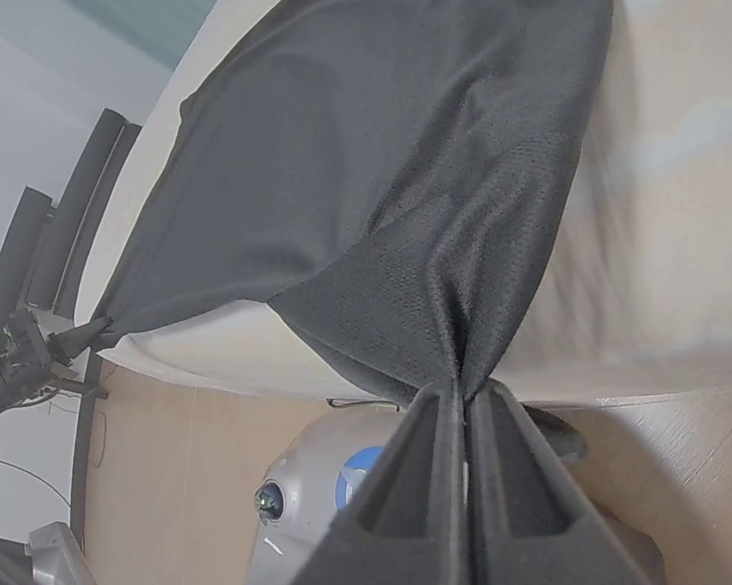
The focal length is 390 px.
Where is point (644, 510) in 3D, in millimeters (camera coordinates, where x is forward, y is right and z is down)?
(388, 307, 283)

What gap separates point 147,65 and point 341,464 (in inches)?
112.15

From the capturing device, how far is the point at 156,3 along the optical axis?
5.906 feet

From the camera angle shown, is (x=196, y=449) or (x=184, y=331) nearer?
(x=184, y=331)

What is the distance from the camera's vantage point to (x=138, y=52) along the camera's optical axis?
219.3 centimetres

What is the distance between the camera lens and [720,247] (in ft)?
0.301

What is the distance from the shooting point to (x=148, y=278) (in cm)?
40.6

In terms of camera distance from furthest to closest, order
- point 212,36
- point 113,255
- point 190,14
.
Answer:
1. point 190,14
2. point 212,36
3. point 113,255

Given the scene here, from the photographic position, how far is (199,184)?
0.389 m

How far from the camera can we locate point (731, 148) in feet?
0.278

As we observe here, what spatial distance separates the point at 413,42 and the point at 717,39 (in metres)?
0.172

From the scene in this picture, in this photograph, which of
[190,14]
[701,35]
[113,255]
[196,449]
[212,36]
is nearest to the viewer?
[701,35]

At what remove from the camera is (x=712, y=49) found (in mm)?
87

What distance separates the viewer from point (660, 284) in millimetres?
107

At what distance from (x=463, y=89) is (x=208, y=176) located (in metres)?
0.296

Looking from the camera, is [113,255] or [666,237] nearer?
[666,237]

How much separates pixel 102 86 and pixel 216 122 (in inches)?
95.85

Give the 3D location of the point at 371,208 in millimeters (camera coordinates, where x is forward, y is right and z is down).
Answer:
(195, 2, -41)

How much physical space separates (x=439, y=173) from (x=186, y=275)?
26.4 cm

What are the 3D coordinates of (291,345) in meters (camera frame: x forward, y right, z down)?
(0.264, -0.048, 0.035)

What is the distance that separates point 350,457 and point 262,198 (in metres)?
0.268

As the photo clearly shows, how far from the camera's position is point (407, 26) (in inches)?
8.53

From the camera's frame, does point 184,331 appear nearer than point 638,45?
No
